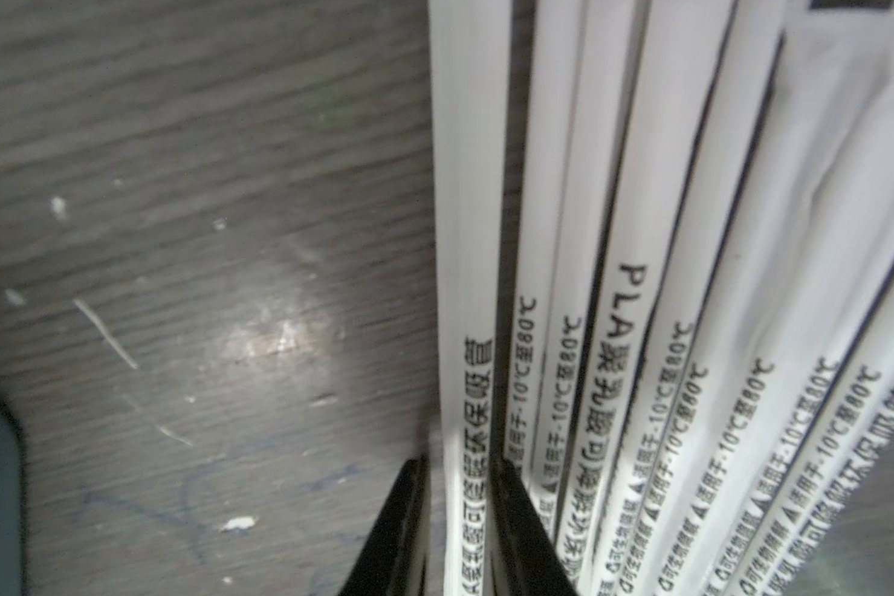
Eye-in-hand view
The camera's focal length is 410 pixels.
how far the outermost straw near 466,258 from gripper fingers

It's 2.1 in.

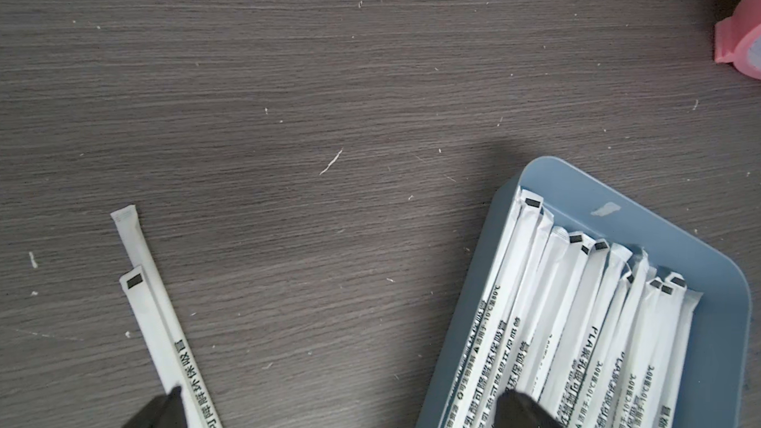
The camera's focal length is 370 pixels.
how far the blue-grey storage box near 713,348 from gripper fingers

It's 12.3 in.

